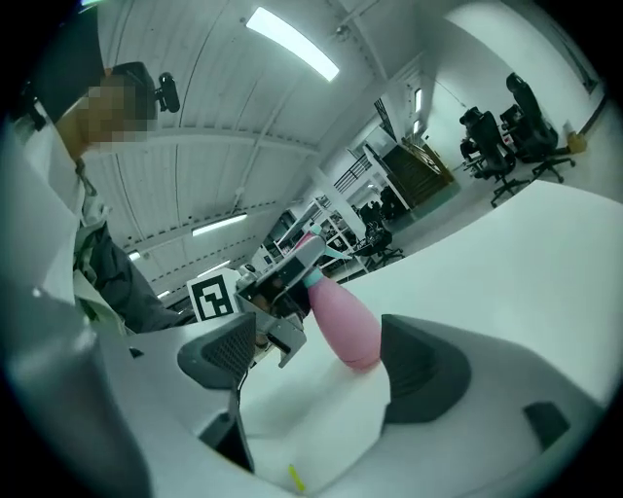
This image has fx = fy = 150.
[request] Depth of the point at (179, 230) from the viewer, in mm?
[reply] 2266 mm
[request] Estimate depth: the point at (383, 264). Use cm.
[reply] 245.3 cm
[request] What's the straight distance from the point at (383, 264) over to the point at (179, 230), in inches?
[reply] 152.9 in
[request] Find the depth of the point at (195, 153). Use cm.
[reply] 139.5 cm
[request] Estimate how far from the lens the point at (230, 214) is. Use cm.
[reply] 310.0 cm
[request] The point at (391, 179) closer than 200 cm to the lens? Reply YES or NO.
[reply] NO
